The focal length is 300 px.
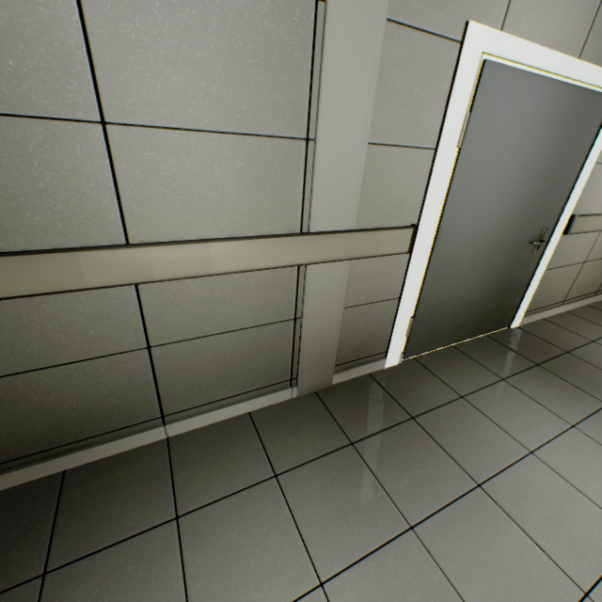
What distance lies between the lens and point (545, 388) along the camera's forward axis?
2398 millimetres

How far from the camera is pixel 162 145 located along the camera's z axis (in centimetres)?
117

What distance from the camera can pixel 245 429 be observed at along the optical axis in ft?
6.17

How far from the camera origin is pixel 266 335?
181 centimetres

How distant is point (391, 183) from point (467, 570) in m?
1.91

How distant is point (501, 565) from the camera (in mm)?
1338

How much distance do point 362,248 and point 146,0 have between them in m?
1.36

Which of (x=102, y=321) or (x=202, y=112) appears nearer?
(x=202, y=112)

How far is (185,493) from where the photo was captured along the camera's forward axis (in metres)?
1.52

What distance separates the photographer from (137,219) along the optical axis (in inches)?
48.9

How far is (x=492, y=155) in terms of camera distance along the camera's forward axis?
1.97 metres

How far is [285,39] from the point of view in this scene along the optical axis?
120cm

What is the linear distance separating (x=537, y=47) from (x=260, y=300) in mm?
2165

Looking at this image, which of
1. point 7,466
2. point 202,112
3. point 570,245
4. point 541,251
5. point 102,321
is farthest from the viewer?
point 570,245

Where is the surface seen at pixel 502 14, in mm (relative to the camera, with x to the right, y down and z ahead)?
(1055, -1498, 1574)

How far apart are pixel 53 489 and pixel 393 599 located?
1652mm

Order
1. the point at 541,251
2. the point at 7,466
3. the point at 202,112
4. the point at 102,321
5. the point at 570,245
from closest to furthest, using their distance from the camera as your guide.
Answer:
the point at 202,112 < the point at 102,321 < the point at 7,466 < the point at 541,251 < the point at 570,245

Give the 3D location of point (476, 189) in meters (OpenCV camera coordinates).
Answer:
(1.19, -0.76, 2.04)

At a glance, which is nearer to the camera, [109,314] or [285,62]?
[285,62]

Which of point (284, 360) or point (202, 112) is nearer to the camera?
point (202, 112)

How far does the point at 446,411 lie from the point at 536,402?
76 centimetres

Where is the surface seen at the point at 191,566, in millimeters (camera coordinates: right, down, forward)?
(-460, 1116, 1264)

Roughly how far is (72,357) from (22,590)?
89cm
